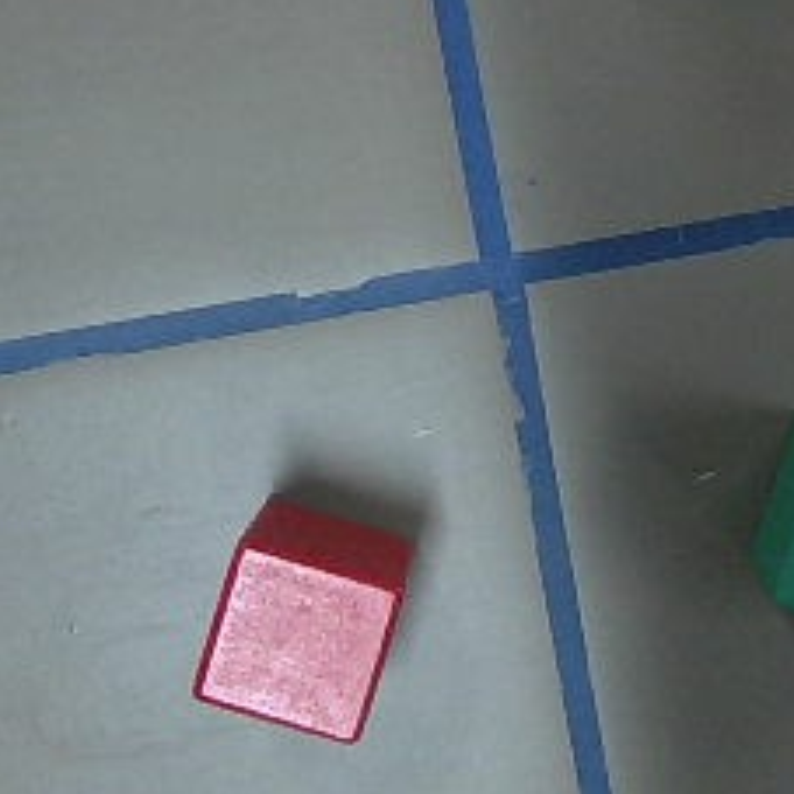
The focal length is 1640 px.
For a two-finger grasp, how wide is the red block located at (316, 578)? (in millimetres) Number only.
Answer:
48
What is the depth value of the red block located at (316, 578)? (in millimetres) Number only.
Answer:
454
